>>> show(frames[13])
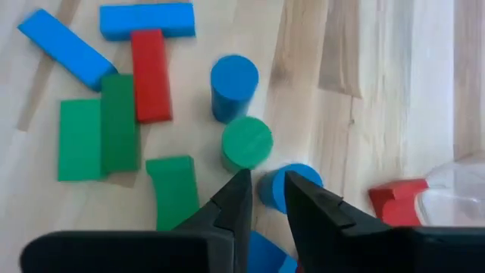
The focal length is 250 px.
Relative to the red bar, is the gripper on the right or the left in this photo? Right
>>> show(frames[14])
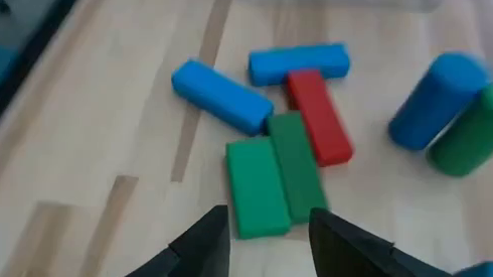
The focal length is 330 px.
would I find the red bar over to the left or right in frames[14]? Right
